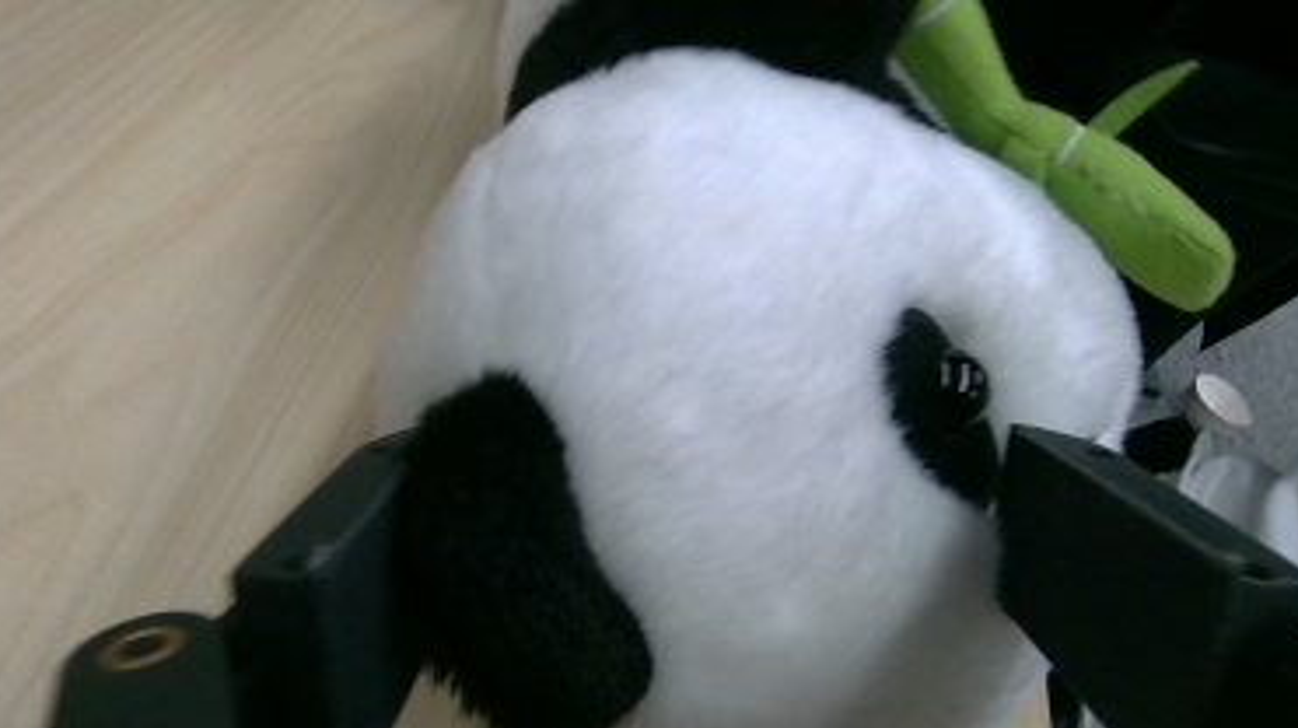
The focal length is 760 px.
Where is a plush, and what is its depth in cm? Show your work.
Position in the image: (753, 299)
Endpoints: (407, 298), (993, 489)
Apparent size = sqrt((993 - 407)**2 + (489 - 298)**2) = 616 px
True size ~ 7.9 cm
Distance from the camera = focal length * true size / apparent size = 760 * 7.9 / 616 = 9.7 cm
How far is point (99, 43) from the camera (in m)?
0.229
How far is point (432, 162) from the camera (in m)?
0.242
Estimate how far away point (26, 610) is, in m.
0.145
